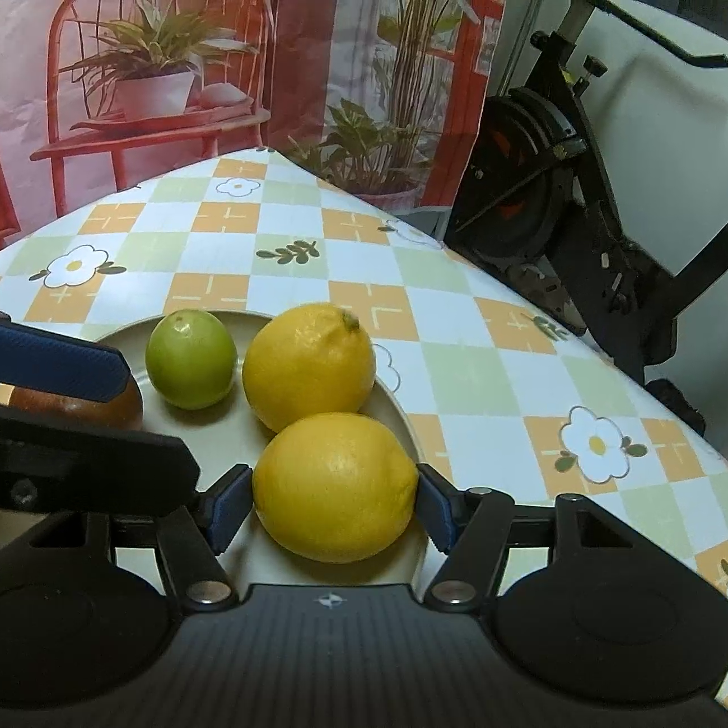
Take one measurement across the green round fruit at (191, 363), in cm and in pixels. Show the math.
True span: about 4.6 cm
Opposite edges: (191, 309), (191, 410)
Span in the image = 410 - 309 = 101 px
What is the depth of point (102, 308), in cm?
24.5
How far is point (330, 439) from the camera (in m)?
0.124
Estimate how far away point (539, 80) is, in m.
0.705
